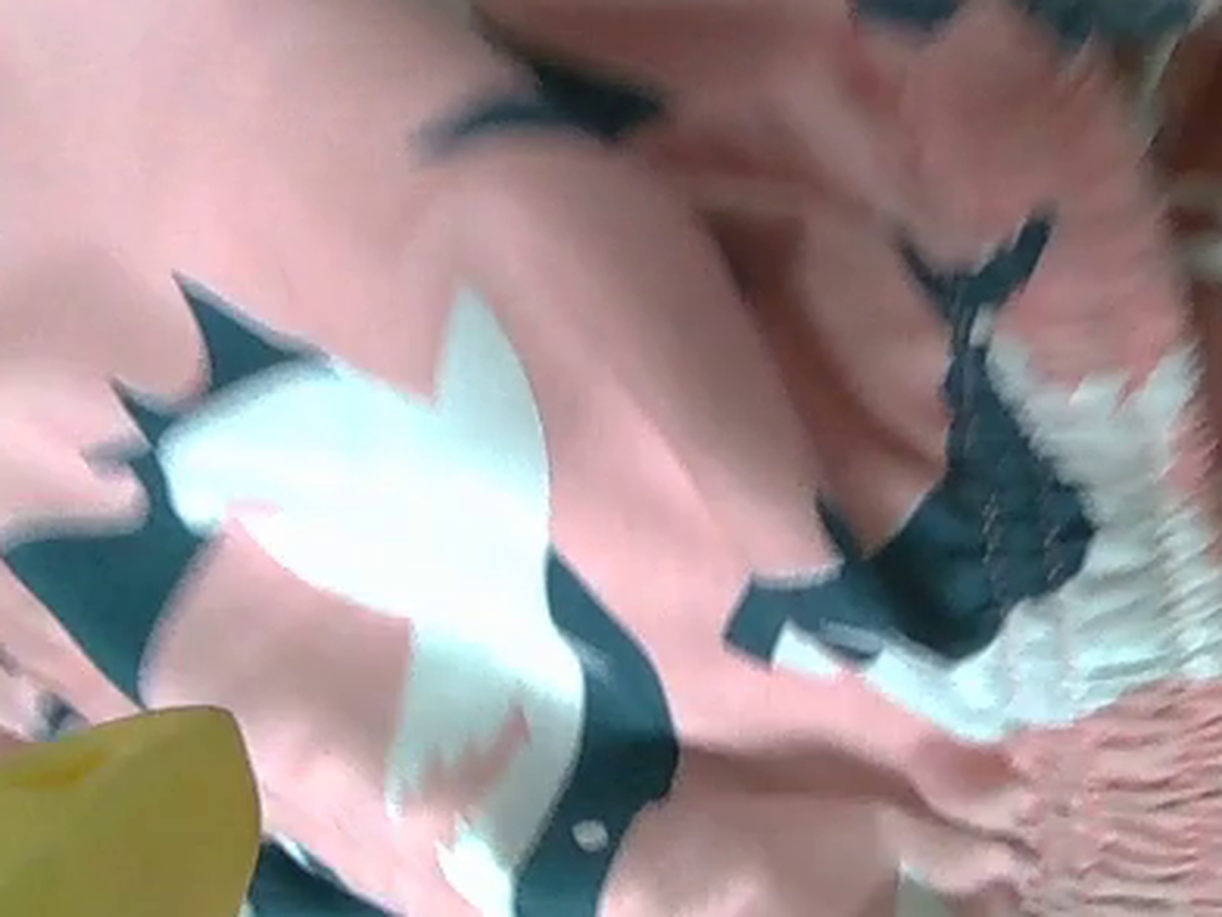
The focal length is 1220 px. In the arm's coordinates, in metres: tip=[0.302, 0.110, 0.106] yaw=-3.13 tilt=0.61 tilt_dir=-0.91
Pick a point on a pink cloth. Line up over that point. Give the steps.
Pink cloth: pixel (615, 363)
Where the gripper would land: (951, 609)
Offset right in the image ~ -0.040 m
Offset up in the image ~ 0.029 m
Image right, in the arm's axes = (cos(yaw), sin(yaw)) = (cos(-3.13), sin(-3.13)) = (-1.000, -0.012)
Image up, in the arm's axes = (-sin(yaw), cos(yaw)) = (0.012, -1.000)
Move = offset right * image right + offset up * image up = -0.040 * (-1.000, -0.012) + 0.029 * (0.012, -1.000) = (0.040, -0.029) m
Target = tip + move = (0.302, 0.110) + (0.040, -0.029) = (0.342, 0.081) m
Distance to move = sqrt(0.040**2 + (-0.029)**2) = 0.049 m
Already lined up (within 0.02 m)? 0.049 >= 0.02, so no
